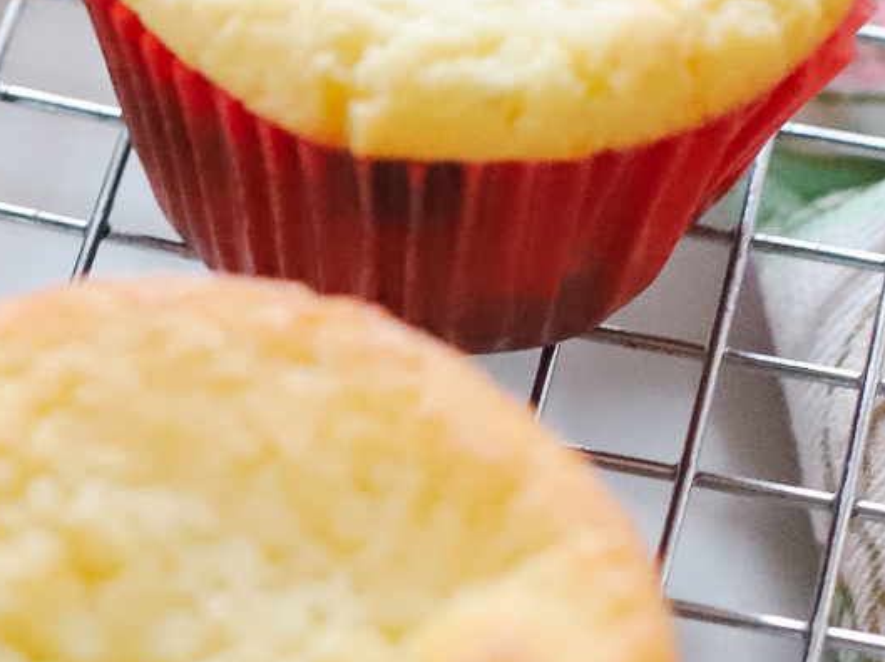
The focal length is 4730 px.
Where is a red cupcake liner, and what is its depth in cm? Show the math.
Location: (424, 211)
Edge pixels: (136, 149), (690, 224)
Size in pixels = sqrt((690 - 136)^2 + (224 - 149)^2) = 559 px
Physical size: about 4.7 cm
Distance from the camera = focal length * physical size / size in pixels = 4730 * 4.7 / 559 = 39.8 cm
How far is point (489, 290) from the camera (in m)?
0.399
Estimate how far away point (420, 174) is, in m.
0.384
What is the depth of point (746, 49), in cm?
38.4
